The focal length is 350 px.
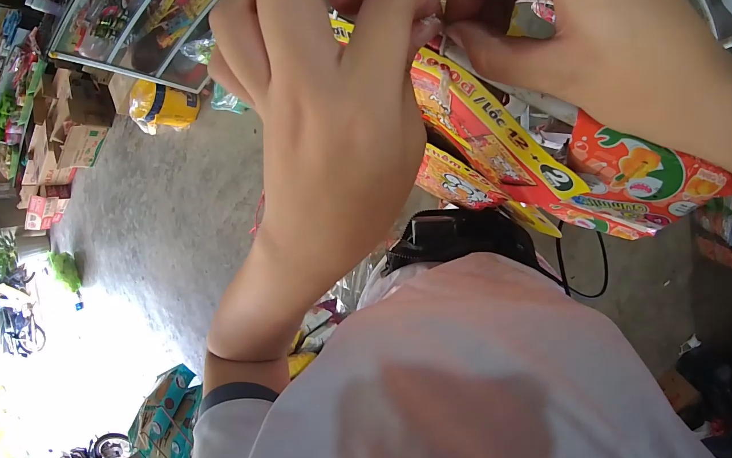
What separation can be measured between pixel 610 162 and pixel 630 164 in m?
0.010

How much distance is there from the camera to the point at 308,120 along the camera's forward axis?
112 millimetres

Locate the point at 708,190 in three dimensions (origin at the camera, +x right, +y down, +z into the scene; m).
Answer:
(0.163, -0.017, 0.108)

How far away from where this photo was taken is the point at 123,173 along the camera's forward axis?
6.523ft

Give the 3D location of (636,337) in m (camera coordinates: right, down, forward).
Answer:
(1.184, 0.510, 1.174)

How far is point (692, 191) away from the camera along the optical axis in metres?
0.114

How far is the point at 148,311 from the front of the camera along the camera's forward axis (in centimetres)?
211.1

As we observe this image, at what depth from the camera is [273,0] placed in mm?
86

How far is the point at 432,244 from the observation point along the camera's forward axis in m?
0.388

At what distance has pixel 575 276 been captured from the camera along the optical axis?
1.201 metres

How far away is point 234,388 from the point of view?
0.797 ft

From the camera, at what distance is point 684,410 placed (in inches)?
30.62

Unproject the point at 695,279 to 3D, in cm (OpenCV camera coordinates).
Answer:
(138.3, 24.3, 99.0)
